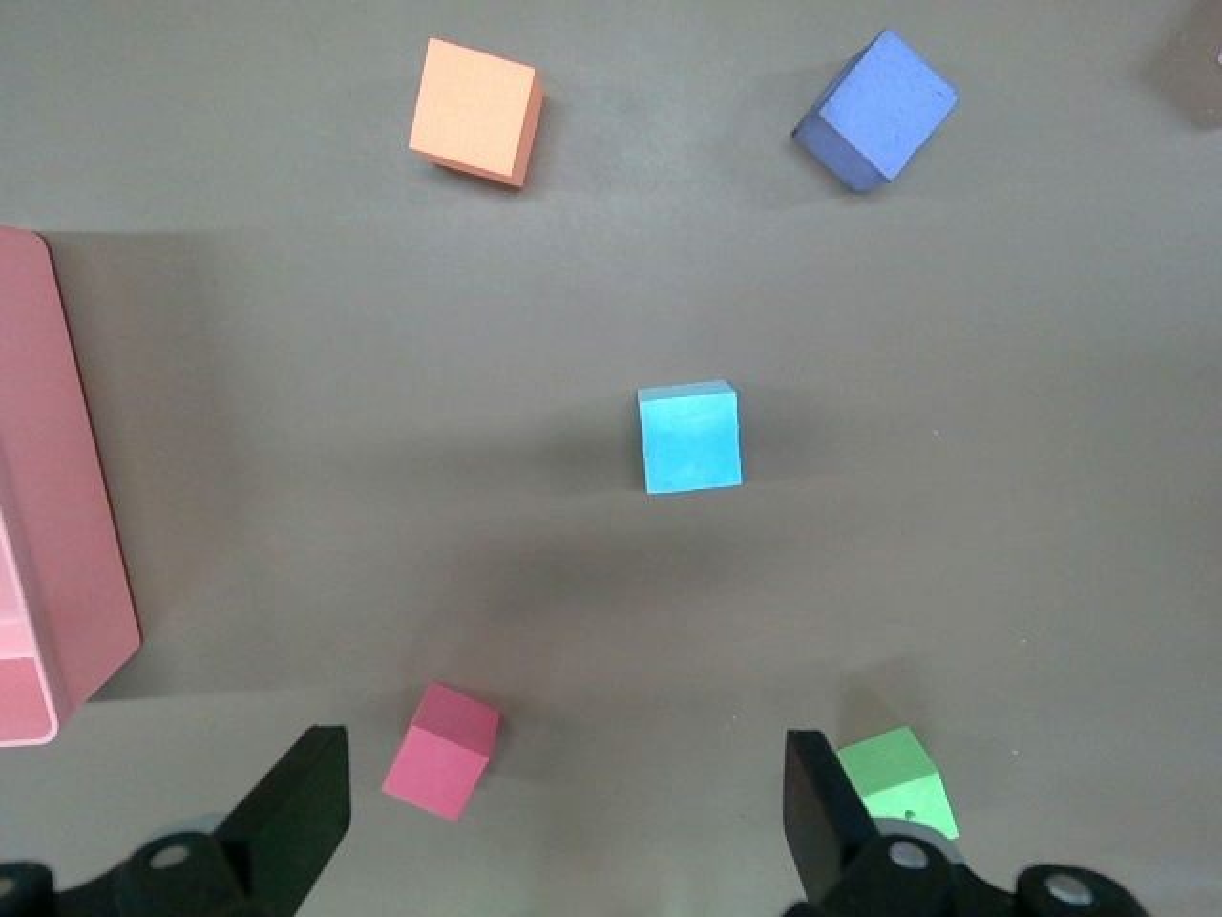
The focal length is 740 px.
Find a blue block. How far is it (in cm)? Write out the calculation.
Pixel: (884, 104)
Endpoints: (837, 78), (915, 148)
Size in the image = sqrt((915 - 837)^2 + (148 - 78)^2) = 105 px
Physical size ≈ 6.0 cm
Distance = focal length * physical size / size in the image = 740 * 6.0 / 105 = 42.3 cm
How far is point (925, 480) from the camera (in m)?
0.54
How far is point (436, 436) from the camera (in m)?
0.52
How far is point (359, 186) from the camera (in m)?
0.48
